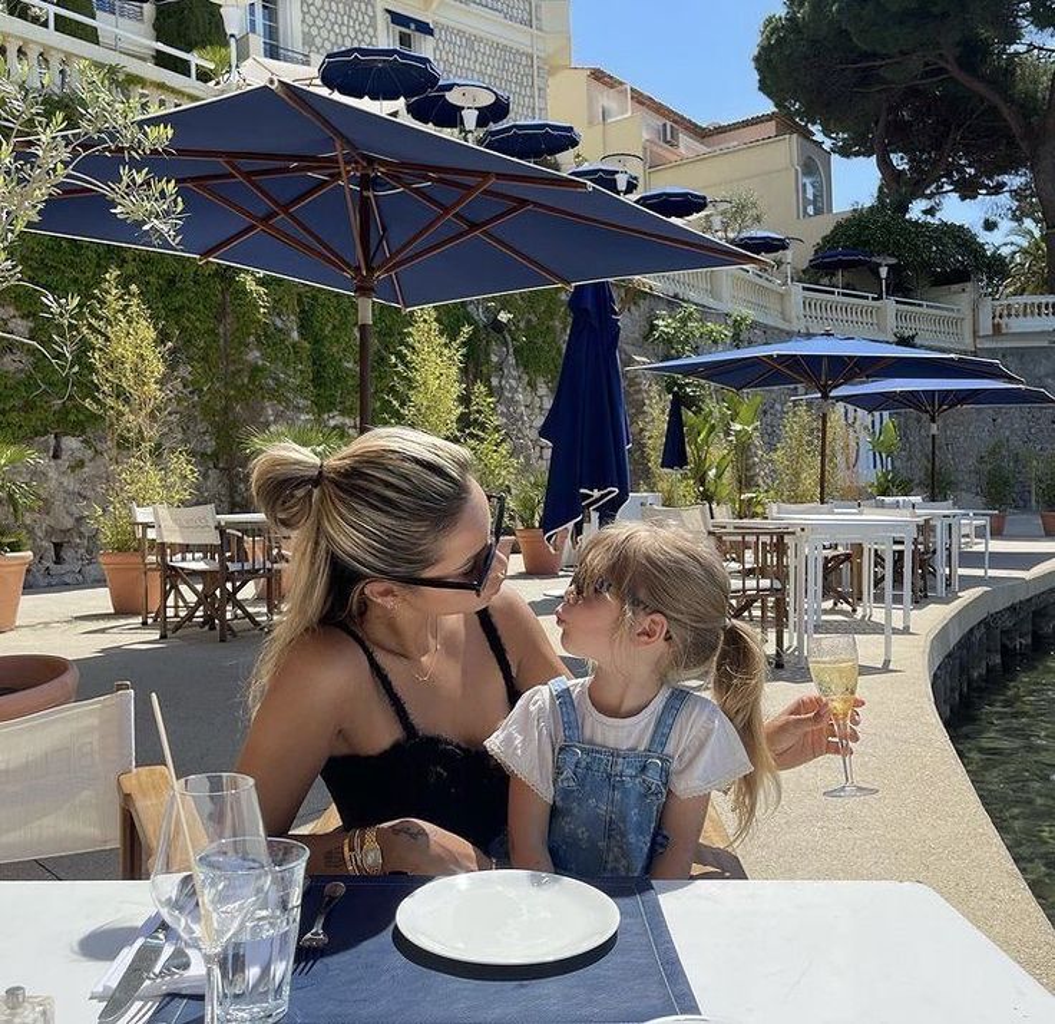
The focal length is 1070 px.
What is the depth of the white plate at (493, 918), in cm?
118.3
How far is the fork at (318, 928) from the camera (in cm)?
113.7
